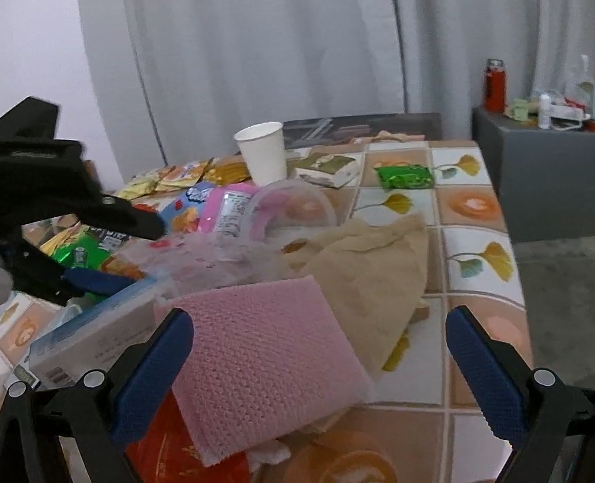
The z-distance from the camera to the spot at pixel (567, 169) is 27.5 in.
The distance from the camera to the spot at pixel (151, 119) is 51.6 in.
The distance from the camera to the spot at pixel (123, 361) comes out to 3.0 in.
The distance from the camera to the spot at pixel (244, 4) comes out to 37.1 in.
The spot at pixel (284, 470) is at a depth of 5.7 in.
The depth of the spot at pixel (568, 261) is 29.6 in.
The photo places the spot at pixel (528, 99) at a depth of 32.2 in.
